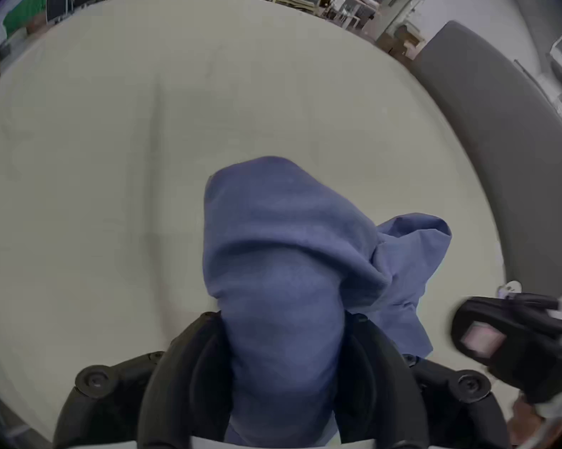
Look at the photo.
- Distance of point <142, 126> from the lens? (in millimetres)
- about 170 mm
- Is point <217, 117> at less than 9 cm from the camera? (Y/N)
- N
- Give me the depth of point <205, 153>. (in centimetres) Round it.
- about 19 cm
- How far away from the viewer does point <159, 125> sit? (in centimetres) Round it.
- about 18 cm
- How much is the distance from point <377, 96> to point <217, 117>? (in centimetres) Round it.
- about 39 cm
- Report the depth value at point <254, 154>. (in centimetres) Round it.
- about 20 cm
